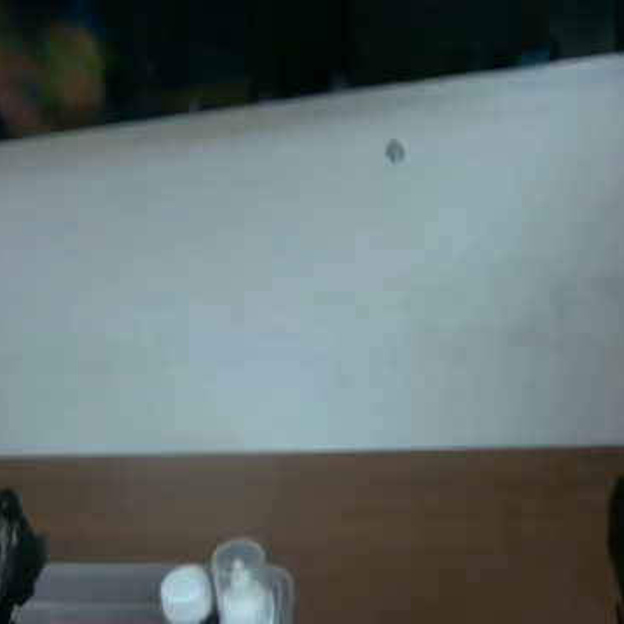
**Question:** Figure out the three-component gripper-frame offset to the bottle tops @ 231,595. I need it in millimetres.
**Answer:** Approximately 38 millimetres left, 216 millimetres down and 156 millimetres forward.

